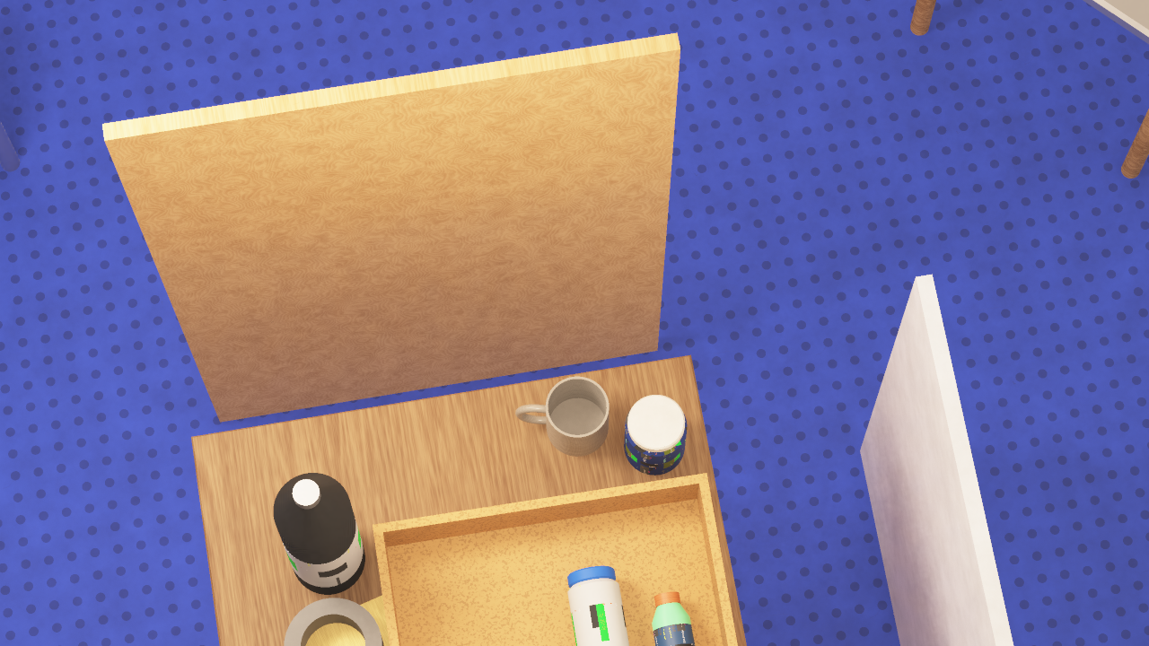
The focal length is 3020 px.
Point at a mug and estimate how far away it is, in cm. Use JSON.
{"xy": [573, 415], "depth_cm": 367.8}
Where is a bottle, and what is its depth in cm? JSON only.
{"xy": [320, 533], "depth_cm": 337.8}
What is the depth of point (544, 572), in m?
3.62
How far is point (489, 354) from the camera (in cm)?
425.6
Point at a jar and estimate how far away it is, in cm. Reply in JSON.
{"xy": [655, 435], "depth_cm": 355.8}
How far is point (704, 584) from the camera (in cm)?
361.3
